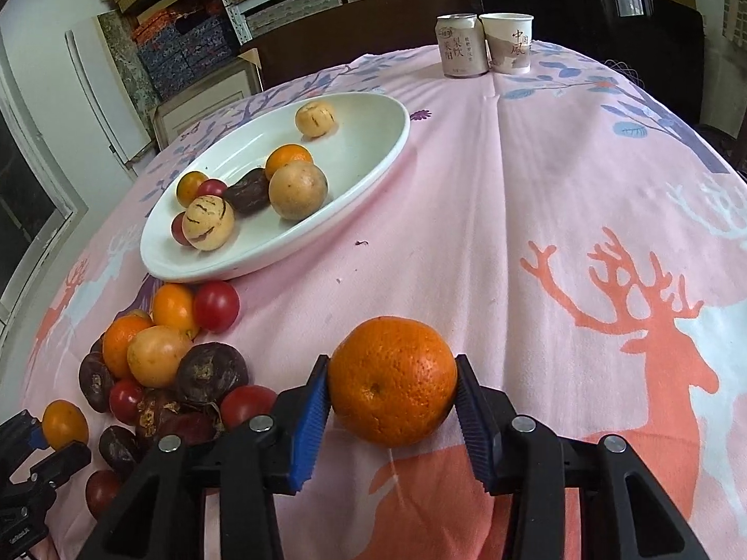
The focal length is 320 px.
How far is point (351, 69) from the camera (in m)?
0.484
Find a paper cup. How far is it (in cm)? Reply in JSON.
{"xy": [508, 32], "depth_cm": 29.1}
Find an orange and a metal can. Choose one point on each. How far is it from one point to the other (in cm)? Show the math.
Orange: at (393, 374), depth ≈ 9.6 cm
Metal can: at (459, 32), depth ≈ 31.0 cm
Difference across the image ≈ 35.7 cm
Depth difference = 31.0 − 9.6 = 21.4 cm
Straight-line distance = √(difference across the image² + depth difference²) = √(35.7² + 21.4²) = 41.6 cm
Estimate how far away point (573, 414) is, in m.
0.103
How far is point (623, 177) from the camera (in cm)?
16.9
